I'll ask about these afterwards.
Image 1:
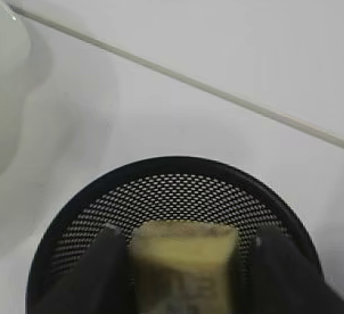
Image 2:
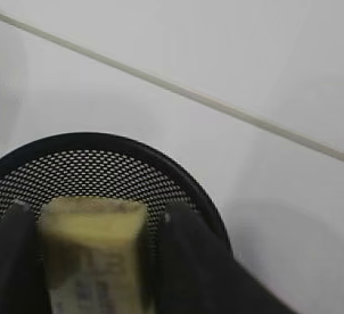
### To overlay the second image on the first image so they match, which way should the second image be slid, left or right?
right

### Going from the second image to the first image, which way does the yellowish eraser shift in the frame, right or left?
right

